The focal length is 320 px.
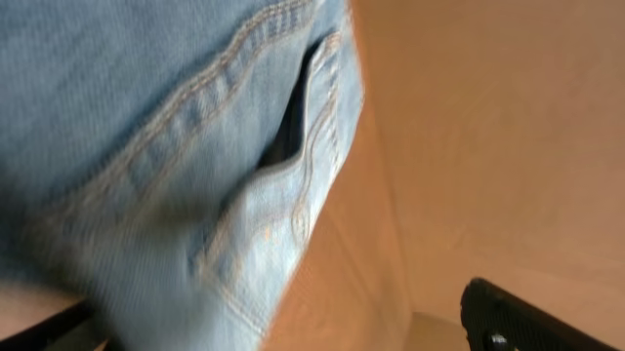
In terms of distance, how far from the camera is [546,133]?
336 millimetres

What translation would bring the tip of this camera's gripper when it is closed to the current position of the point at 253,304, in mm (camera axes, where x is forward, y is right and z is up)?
(67, -30, -32)

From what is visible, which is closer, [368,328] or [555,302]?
[368,328]

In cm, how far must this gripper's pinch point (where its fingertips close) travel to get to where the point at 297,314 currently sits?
23.7

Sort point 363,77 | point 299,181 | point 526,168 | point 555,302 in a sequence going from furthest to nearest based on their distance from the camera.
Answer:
point 555,302 → point 526,168 → point 363,77 → point 299,181

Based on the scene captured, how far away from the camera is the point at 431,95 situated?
361 millimetres

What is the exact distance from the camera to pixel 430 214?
0.583 m

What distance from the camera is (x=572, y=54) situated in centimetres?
26.3

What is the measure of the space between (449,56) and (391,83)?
2.97 inches

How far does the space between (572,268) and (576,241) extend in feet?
0.311

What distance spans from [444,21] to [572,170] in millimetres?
235

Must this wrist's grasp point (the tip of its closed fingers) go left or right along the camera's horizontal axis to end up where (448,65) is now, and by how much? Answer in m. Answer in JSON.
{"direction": "right", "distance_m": 0.139}

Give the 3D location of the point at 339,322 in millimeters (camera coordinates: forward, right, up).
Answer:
(425, 35, -197)

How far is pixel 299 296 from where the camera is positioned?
12.08 inches

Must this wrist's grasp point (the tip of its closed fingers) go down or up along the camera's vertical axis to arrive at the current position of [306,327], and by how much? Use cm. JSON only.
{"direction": "down", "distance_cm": 12.5}

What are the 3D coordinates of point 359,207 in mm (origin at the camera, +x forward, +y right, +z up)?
(422, 62, -41)

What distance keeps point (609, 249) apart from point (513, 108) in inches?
11.77

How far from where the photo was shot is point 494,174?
42.1 cm

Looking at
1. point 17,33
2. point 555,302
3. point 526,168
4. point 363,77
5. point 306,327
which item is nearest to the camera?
point 17,33

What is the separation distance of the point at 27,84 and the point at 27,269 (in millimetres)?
62

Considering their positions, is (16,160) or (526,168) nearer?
(16,160)

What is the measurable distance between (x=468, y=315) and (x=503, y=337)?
0.014 meters

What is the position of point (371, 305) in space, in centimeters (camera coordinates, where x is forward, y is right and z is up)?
(56.1, 10.3, -23.0)

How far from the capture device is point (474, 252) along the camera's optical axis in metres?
0.624

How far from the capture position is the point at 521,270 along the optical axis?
0.602 meters

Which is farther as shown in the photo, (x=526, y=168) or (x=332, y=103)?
(x=526, y=168)

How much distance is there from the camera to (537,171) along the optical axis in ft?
1.262
